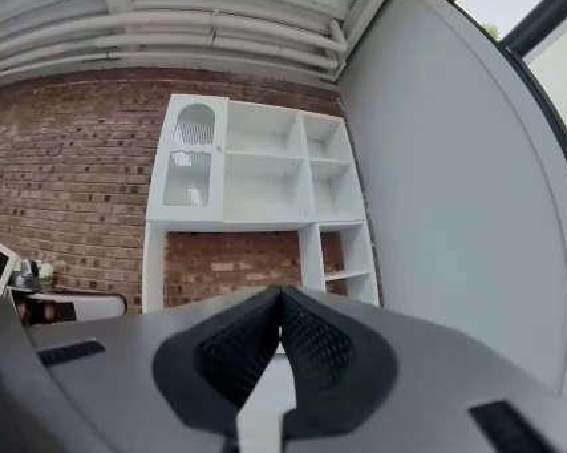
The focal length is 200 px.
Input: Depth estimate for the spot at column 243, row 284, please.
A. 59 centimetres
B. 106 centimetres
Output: B
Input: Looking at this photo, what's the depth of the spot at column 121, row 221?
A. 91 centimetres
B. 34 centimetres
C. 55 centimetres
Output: A
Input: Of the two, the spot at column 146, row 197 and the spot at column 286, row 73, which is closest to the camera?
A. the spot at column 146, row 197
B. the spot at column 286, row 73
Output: A
